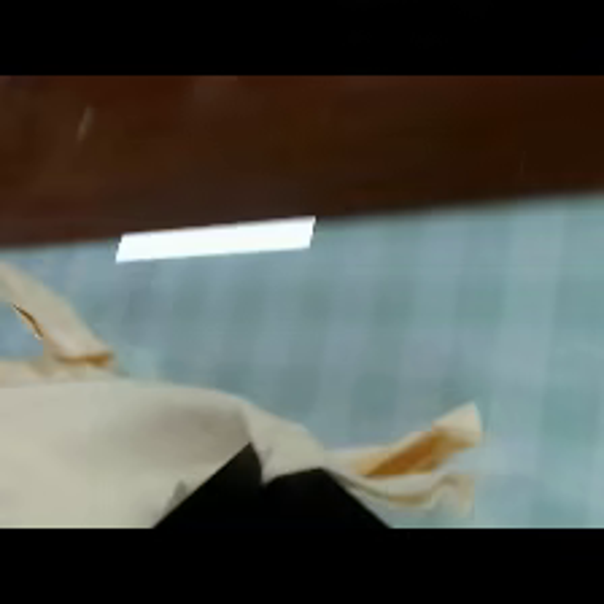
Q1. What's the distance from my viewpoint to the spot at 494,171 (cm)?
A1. 57.6

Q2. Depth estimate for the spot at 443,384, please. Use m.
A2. 0.524

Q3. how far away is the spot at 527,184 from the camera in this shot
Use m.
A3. 0.556

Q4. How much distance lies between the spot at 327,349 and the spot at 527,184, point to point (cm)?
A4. 23.2

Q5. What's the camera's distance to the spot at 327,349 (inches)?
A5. 23.1

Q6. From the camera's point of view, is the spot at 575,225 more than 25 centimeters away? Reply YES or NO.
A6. YES

